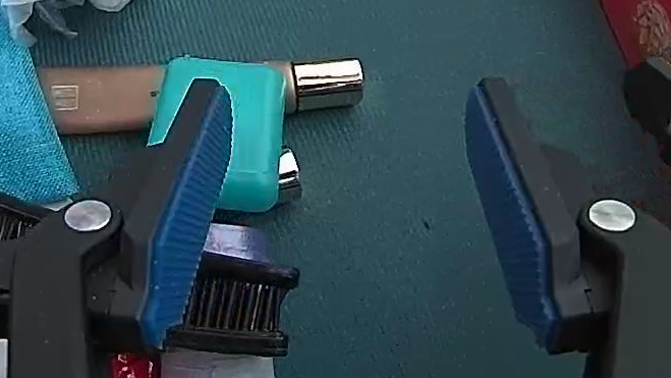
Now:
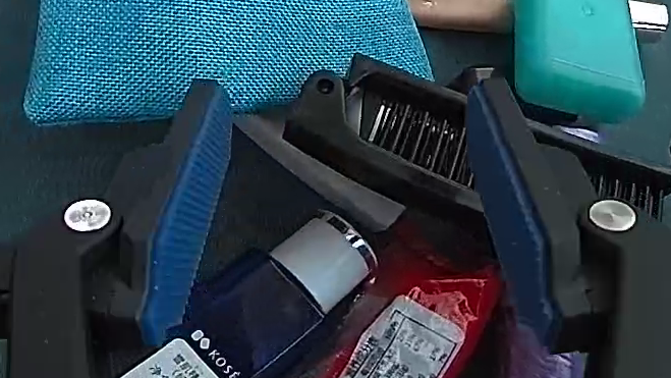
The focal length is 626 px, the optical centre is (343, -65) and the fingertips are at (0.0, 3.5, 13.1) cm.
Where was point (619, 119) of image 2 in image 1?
[257, 206]
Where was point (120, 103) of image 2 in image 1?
out of view
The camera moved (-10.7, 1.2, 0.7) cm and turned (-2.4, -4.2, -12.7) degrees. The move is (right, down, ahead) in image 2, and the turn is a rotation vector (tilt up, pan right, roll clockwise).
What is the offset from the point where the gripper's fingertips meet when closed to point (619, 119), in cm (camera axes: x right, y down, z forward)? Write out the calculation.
Match in image 1: (257, 206)
Lens distortion: too large to triangulate
Depth by eye ≈ 16.3 cm
Right of the camera ≈ 8.0 cm
Down from the camera ≈ 5.3 cm
Offset = (right, down, depth) - fingertips = (8.0, 5.3, 16.3) - (0.0, 3.5, 13.1) = (8.0, 1.8, 3.2) cm
Is that point where the fingertips would close? no
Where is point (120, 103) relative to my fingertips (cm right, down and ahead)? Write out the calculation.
Match in image 1: out of view, so can't triangulate
Depth by eye ≈ 12.5 cm
Right of the camera ≈ -4.8 cm
Down from the camera ≈ 3.6 cm
Offset = (right, down, depth) - fingertips = (-4.8, 3.6, 12.5) - (0.0, 3.5, 13.1) = (-4.8, 0.1, -0.6) cm
Is that point where the fingertips would close? maybe
